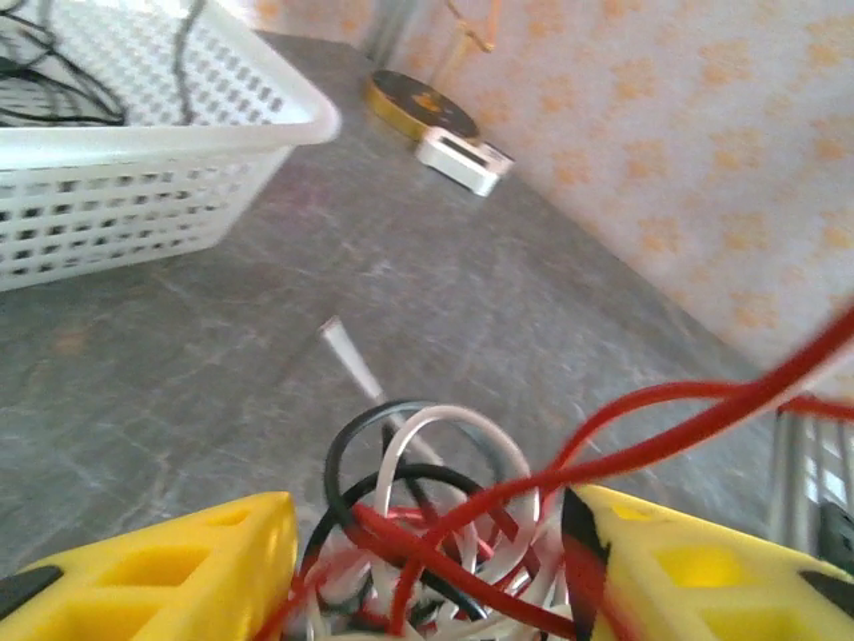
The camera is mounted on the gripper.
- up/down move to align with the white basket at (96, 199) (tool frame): 2.5cm up.
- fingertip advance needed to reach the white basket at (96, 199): 13.9cm.
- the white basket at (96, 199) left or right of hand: Left.
